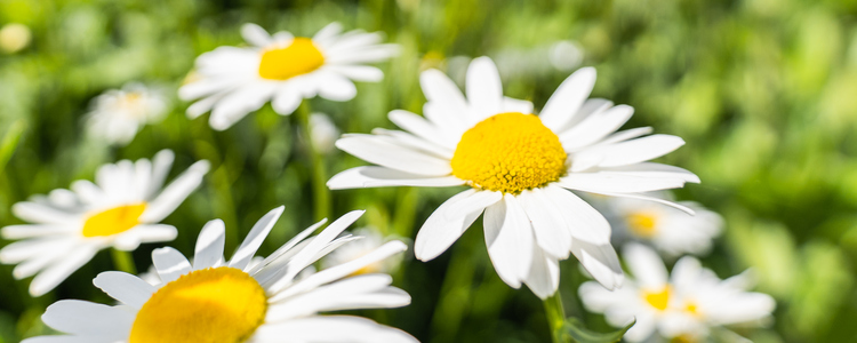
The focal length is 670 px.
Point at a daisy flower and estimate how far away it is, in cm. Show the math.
Pixel: (517, 170)
Edges: (338, 143), (695, 181)
Span in the image = √((695 - 338)² + (181 - 143)²) = 359 px
Real span ≈ 5.1 cm
Distance = focal length × real span / span in the image = 670 × 5.1 / 359 = 9.5 cm
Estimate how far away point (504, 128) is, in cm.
9.7
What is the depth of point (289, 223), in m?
0.192
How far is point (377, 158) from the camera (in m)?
0.093
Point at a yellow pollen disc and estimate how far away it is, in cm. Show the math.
Pixel: (509, 154)
Edges: (453, 157), (565, 152)
Span in the image = √((565 - 453)² + (157 - 152)²) = 112 px
Real span ≈ 1.6 cm
Distance = focal length × real span / span in the image = 670 × 1.6 / 112 = 9.6 cm
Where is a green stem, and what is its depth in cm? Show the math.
Pixel: (315, 166)
Edges: (302, 102), (326, 217)
Span in the image = √((326 - 302)² + (217 - 102)²) = 117 px
Real span ≈ 2.5 cm
Distance = focal length × real span / span in the image = 670 × 2.5 / 117 = 14.3 cm
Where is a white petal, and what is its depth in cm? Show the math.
Pixel: (386, 178)
Edges: (330, 178), (463, 181)
Span in the image = √((463 - 330)² + (181 - 178)²) = 133 px
Real span ≈ 1.8 cm
Distance = focal length × real span / span in the image = 670 × 1.8 / 133 = 9.1 cm
